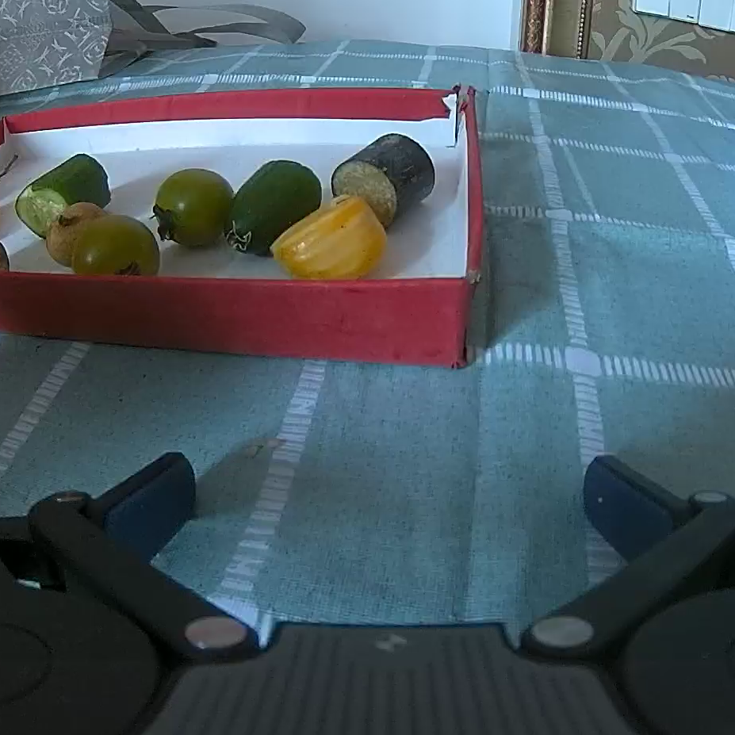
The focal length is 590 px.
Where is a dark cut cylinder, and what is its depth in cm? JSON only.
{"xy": [391, 172], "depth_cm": 24.2}
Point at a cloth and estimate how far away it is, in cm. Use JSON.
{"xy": [713, 311], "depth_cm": 21.8}
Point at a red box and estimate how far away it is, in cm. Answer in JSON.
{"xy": [408, 315], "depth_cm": 17.7}
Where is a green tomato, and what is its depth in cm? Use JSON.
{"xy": [113, 243], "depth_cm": 20.1}
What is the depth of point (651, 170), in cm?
32.9
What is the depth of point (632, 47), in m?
0.616
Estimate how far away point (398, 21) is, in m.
0.717
